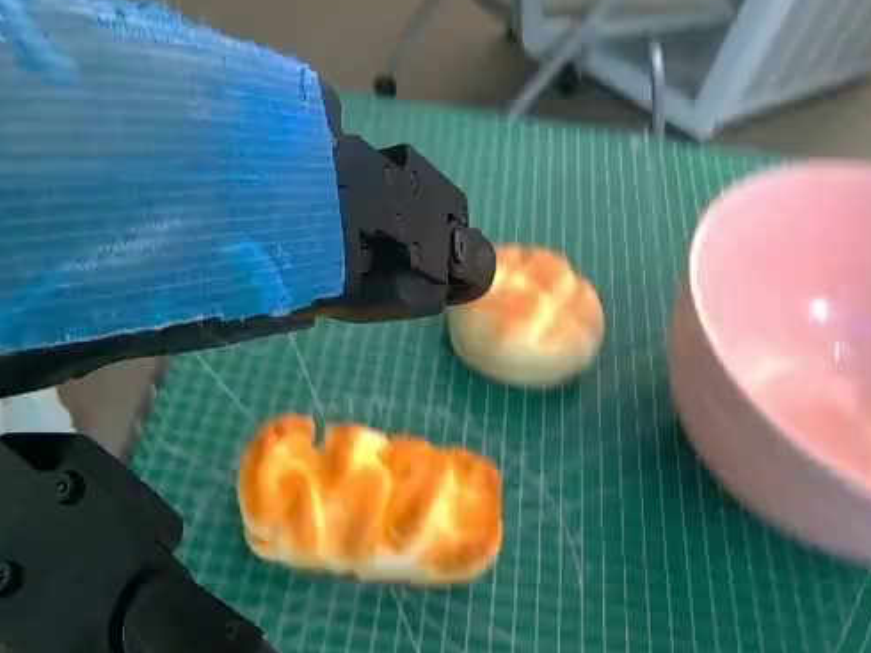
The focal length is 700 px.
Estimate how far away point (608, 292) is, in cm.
39.7
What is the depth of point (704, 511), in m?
0.323
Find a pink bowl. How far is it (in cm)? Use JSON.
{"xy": [816, 369], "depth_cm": 34.2}
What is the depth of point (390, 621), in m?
0.288
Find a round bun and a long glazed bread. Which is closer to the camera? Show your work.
Round bun: pixel (527, 317), depth: about 32.7 cm
Long glazed bread: pixel (370, 500), depth: about 27.1 cm
Depths: 27.1 < 32.7
Closer: long glazed bread
